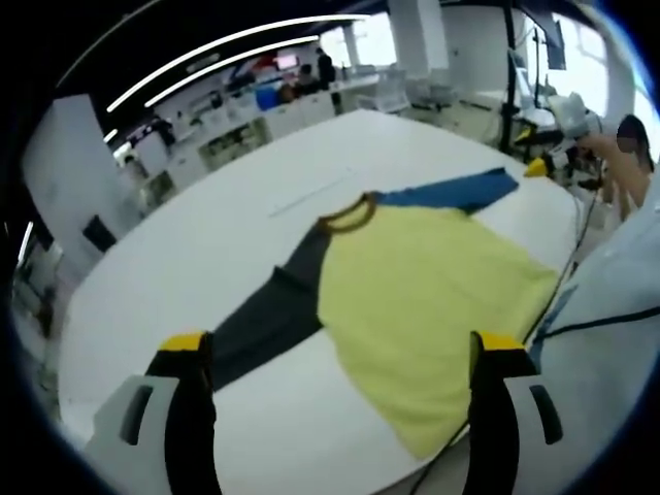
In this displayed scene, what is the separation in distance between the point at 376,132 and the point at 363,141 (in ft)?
0.363

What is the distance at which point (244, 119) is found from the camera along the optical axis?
1.924m

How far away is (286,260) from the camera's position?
0.414m

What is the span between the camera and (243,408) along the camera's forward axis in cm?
22.6

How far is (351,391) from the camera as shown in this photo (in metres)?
0.233

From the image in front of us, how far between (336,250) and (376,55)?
5945 mm

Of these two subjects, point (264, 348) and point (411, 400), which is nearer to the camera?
point (411, 400)

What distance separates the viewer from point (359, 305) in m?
0.317

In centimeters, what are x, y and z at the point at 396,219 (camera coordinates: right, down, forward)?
(11.5, -4.5, 42.8)

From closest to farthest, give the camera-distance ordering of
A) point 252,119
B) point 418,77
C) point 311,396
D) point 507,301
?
point 311,396
point 507,301
point 252,119
point 418,77

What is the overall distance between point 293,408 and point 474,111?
488.1 cm

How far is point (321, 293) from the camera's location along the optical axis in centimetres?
34.4

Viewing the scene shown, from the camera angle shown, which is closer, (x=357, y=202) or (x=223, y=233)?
(x=357, y=202)

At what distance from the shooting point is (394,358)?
9.93 inches

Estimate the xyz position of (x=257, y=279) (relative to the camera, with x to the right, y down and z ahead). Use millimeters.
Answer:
(-156, 73, 393)

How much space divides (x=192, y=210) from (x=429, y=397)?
33.83 inches

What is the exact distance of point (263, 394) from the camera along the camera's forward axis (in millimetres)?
242
